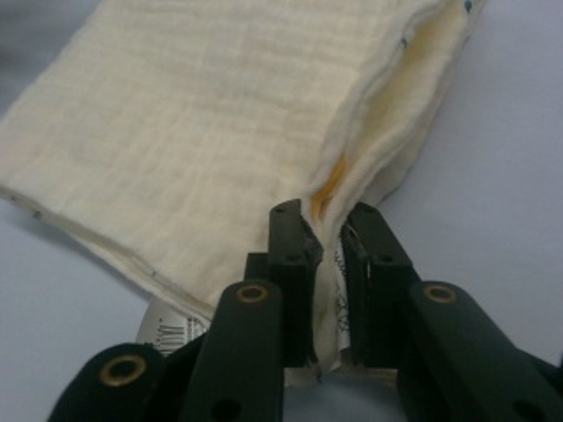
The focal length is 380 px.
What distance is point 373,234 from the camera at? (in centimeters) About 8.4 centimeters
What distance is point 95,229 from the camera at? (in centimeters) About 12.2 centimeters
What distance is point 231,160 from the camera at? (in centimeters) About 13.8 centimeters
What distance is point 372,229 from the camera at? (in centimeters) About 8.7 centimeters
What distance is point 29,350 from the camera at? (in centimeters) About 13.6 centimeters
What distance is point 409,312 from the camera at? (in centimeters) About 6.8 centimeters
